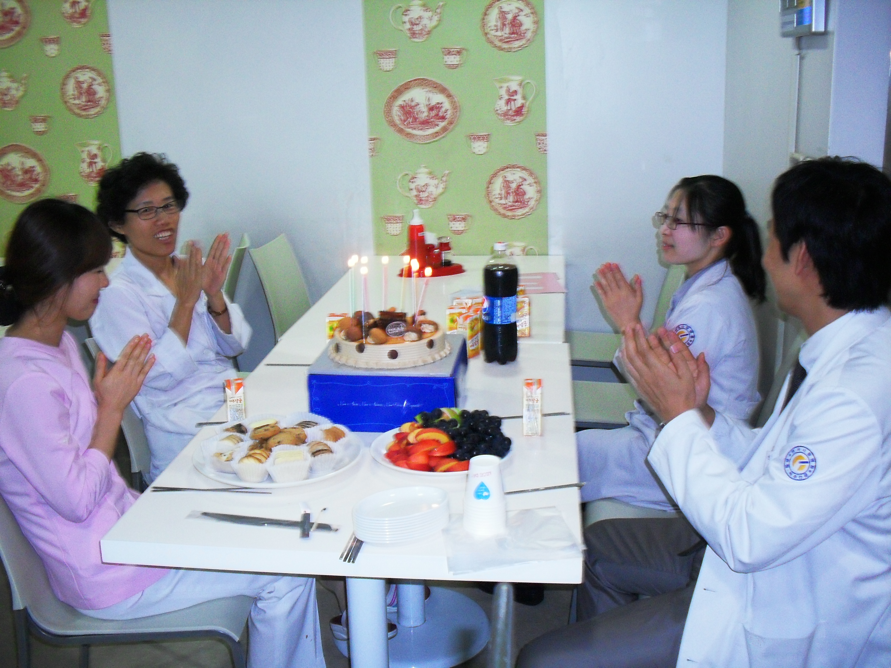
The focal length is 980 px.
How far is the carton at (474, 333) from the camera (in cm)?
259.3
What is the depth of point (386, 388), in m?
2.160
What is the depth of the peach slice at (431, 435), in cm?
193.0
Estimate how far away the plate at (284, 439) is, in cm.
196.3
